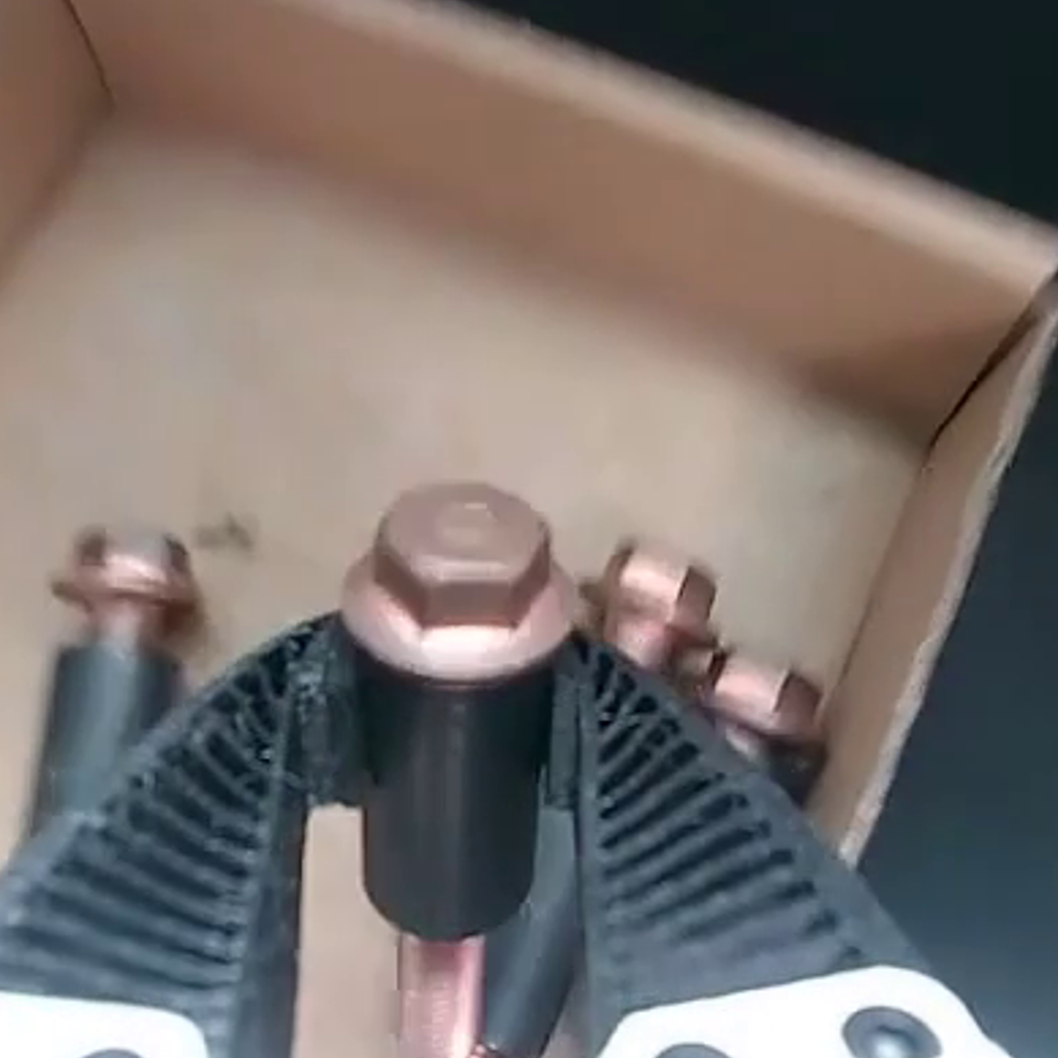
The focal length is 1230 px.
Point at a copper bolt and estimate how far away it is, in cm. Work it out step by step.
Location: (126, 577)
Endpoints: (59, 574), (196, 597)
Size in pixels = √((196 − 59)² + (597 − 574)²) = 139 px
True size ≈ 2.0 cm
Distance from the camera = focal length × true size / size in pixels = 1230 × 2.0 / 139 = 17.7 cm
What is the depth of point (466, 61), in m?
0.178
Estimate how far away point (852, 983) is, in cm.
8.0
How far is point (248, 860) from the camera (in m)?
0.094
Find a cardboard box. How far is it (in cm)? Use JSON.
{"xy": [189, 224], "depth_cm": 20.8}
